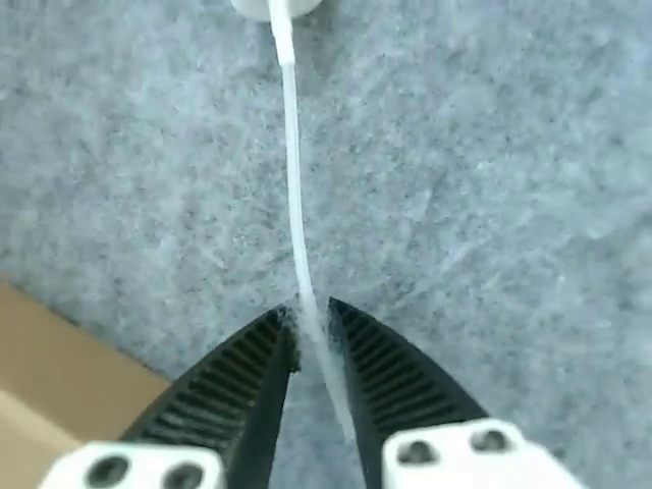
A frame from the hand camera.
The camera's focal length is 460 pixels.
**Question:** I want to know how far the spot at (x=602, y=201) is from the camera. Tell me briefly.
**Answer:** 0.117m or so.

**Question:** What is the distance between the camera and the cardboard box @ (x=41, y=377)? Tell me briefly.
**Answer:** Approximately 0.108m.

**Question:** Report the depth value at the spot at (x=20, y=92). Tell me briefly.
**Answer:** Somewhere near 0.139m.

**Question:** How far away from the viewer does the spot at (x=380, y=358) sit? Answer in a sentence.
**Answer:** It's roughly 0.104m from the lens.

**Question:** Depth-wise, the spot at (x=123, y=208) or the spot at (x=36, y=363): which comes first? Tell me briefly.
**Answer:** The spot at (x=36, y=363), I think.

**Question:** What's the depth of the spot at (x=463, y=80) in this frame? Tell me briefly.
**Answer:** Approximately 0.120m.

